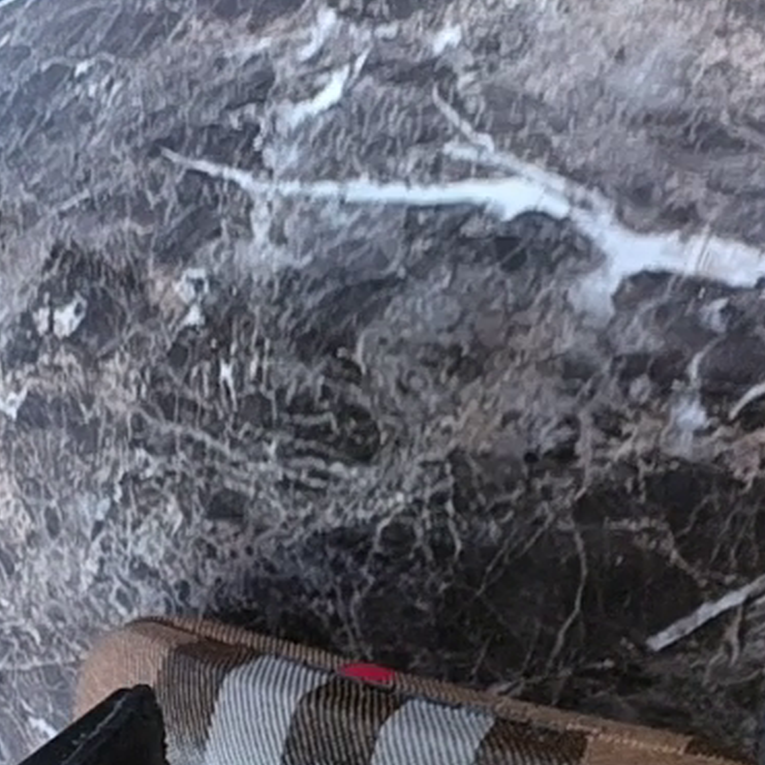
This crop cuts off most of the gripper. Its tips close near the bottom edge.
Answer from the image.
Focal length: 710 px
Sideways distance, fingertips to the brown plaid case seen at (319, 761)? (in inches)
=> Close to 0.9 in left.
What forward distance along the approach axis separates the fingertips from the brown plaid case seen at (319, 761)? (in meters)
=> Looks like 0.007 m.
